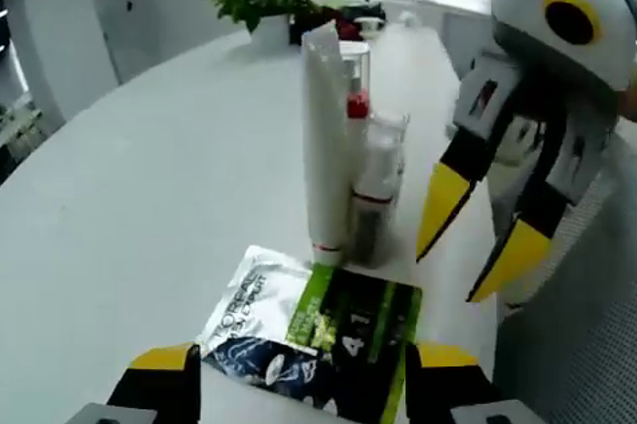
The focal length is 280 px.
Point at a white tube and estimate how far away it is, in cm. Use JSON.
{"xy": [324, 135], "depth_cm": 14.5}
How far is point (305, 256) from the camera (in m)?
0.256
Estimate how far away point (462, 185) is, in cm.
11.6
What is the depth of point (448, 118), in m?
0.415
